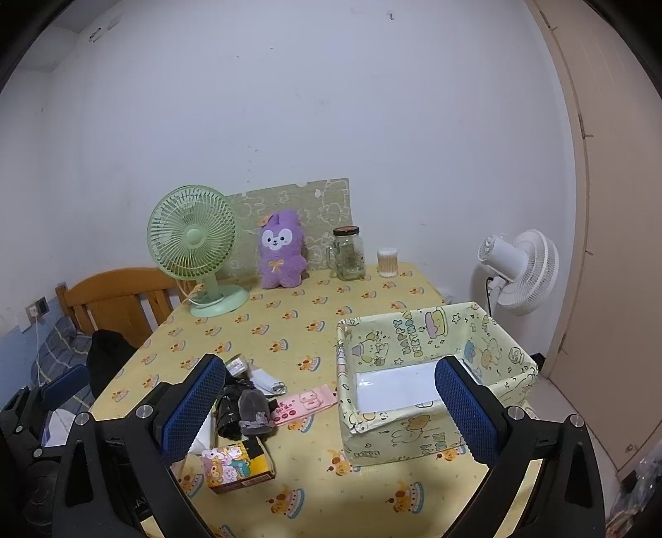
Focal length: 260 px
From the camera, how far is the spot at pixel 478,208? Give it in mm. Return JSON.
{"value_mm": 765}
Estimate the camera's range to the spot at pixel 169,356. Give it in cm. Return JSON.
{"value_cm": 44.3}
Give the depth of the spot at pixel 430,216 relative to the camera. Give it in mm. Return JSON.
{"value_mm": 777}
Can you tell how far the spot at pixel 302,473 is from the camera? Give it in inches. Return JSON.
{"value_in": 8.7}
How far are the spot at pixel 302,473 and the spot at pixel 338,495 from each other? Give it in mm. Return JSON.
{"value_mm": 48}
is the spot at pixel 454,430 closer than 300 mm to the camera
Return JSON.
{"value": true}
